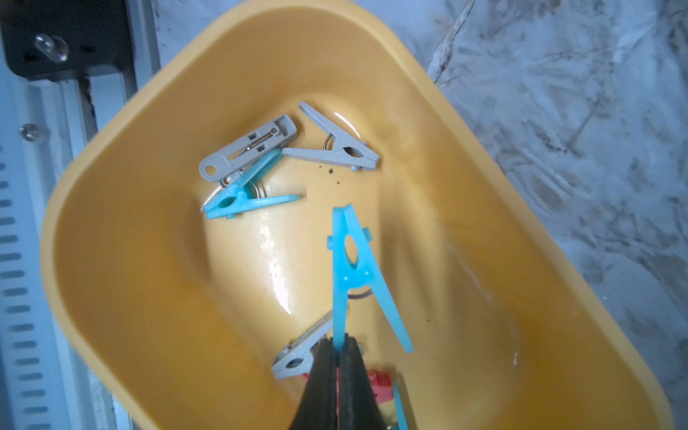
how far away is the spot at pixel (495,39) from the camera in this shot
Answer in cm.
It's roughly 14.8 centimetres from the lens.

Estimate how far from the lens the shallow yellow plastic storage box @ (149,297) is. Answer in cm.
Maybe 12.2 centimetres.

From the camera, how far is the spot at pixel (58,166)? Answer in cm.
That's 15.4 centimetres.

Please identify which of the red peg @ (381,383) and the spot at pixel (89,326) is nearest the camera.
It looks like the spot at pixel (89,326) is nearer.

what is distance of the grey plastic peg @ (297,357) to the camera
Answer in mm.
Around 145 millimetres.

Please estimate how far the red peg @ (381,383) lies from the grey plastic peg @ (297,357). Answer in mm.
I get 54 millimetres.

